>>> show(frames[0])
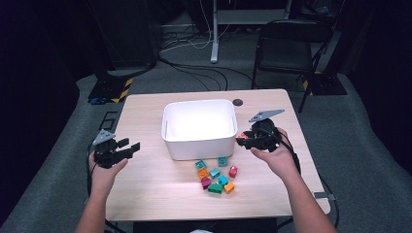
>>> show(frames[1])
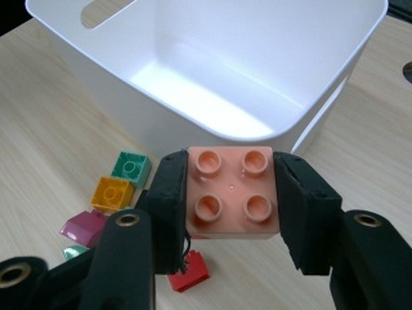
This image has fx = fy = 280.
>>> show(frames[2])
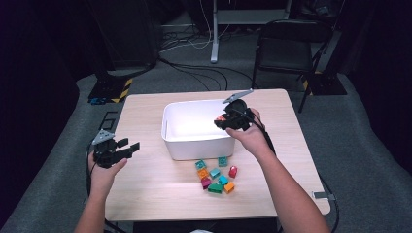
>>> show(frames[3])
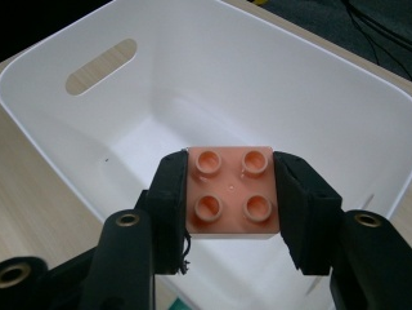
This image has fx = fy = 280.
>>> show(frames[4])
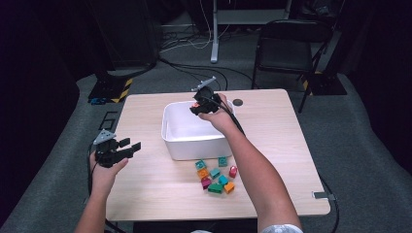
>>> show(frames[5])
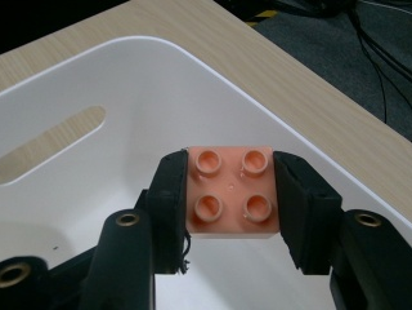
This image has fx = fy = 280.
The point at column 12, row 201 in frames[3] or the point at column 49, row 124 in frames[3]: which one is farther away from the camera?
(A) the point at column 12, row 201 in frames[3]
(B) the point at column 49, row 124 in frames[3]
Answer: A
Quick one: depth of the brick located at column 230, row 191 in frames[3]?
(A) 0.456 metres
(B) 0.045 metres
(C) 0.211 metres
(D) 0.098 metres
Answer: D
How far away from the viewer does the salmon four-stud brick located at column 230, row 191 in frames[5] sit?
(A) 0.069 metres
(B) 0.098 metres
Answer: B
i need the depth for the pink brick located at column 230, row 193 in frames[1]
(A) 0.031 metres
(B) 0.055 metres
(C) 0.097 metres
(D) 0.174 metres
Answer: C
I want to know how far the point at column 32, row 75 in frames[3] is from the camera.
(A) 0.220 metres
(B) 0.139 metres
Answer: A
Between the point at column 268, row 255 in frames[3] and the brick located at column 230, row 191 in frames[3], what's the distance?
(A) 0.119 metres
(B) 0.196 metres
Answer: B
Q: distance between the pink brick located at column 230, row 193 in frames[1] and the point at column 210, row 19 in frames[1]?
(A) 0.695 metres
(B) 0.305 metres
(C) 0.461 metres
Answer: B
